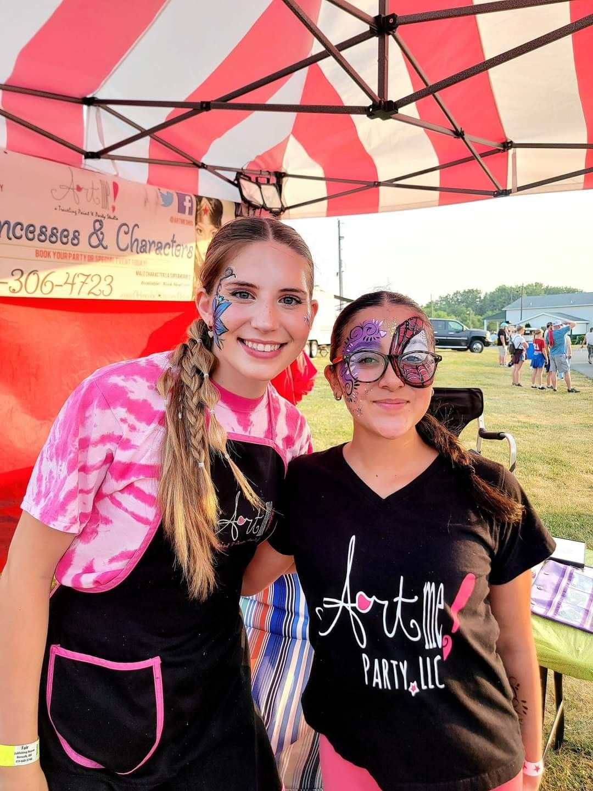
Q1. Please tell me how long the eyeglasses is. (in millimeters) A rough figure will do. Say it as you would aloud.
A1. One hundred forty-six millimetres

Q2. Not the pixel distance, the real one: how far is the eyeglasses at (400, 364) from the pink tie-dye t-shirt at (126, 464)? (in millimeters) A rough figure will do. Say it as you would aloud.
A2. Three hundred ninety-three millimetres

